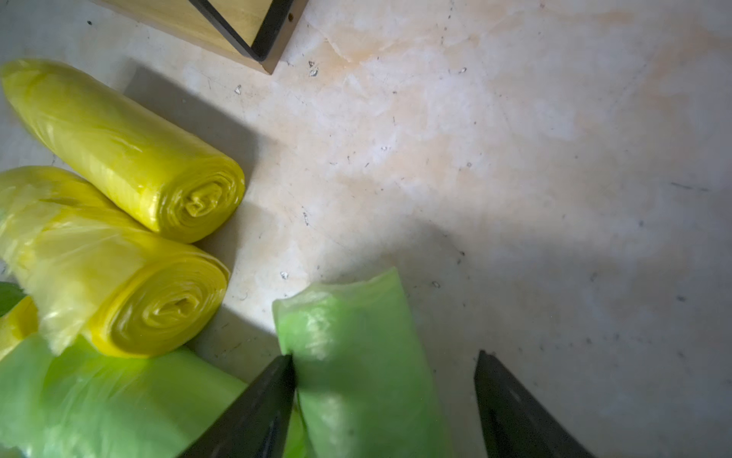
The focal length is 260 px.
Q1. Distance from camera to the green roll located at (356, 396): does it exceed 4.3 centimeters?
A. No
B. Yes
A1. B

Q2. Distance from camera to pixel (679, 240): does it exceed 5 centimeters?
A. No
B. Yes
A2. B

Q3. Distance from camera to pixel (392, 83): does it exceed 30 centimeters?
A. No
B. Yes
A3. A

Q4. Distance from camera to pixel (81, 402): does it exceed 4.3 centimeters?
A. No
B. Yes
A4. B

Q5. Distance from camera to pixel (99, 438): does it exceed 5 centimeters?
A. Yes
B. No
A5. A

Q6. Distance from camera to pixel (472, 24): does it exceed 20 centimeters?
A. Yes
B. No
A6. B

